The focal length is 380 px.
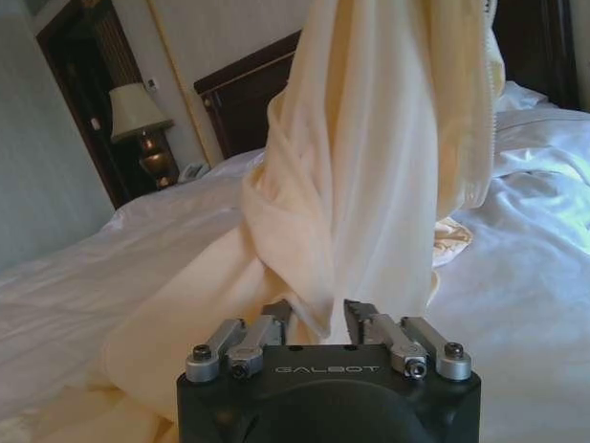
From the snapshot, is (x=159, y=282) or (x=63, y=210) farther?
(x=63, y=210)

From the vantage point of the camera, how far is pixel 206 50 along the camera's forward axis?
2336 millimetres

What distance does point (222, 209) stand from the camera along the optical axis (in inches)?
45.57

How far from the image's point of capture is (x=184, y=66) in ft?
8.14

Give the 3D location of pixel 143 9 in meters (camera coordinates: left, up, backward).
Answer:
(0.997, 1.402, -2.485)

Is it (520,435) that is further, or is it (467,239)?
(467,239)

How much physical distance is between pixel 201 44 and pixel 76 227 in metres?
2.14

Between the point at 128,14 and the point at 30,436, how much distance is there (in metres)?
2.89

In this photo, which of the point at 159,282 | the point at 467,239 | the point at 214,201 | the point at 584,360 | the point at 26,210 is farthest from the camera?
the point at 26,210

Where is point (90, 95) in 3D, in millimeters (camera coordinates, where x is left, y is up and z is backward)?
(1892, 1168, -3474)

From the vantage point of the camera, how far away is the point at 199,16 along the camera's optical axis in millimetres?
2264

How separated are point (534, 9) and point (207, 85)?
5.657 ft

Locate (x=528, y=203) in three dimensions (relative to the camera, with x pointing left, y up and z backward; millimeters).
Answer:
(-341, 26, -547)

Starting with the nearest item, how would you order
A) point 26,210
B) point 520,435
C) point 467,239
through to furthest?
1. point 520,435
2. point 467,239
3. point 26,210

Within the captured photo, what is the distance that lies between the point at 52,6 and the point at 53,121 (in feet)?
3.04

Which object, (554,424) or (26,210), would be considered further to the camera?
(26,210)

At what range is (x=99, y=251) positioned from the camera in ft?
3.85

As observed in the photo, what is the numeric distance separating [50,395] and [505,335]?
1.623 ft

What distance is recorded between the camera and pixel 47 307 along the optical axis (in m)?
0.75

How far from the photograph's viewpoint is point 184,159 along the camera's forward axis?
2.85 meters

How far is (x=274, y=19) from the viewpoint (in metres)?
2.01

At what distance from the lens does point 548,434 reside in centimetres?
24.8

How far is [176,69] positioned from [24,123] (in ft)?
5.41
